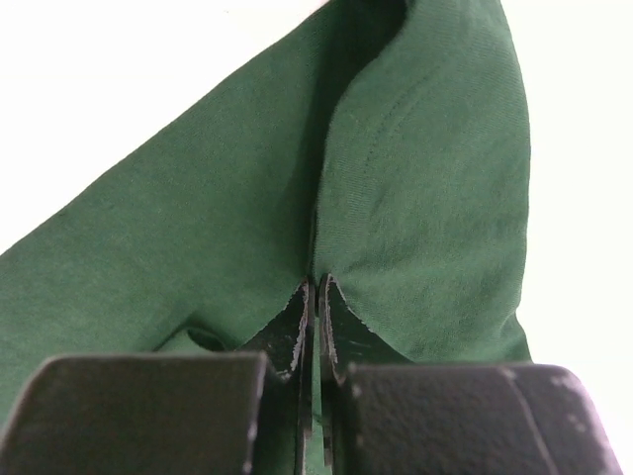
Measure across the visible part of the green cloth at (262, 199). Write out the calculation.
Real size ≈ 18.1 cm
Edges: (41, 226), (528, 168)
Size in pixels = √((528 − 41)² + (226 − 168)²) = 490 px
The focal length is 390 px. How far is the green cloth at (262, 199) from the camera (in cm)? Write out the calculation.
Distance from the camera = focal length × real size ÷ size in pixels = 390 × 18.1 ÷ 490 = 14.4 cm
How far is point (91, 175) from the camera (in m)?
0.131
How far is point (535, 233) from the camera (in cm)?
18.4
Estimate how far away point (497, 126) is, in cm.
14.7
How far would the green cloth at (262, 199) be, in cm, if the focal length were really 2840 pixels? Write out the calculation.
Distance from the camera = focal length × real size ÷ size in pixels = 2840 × 18.1 ÷ 490 = 104.9 cm
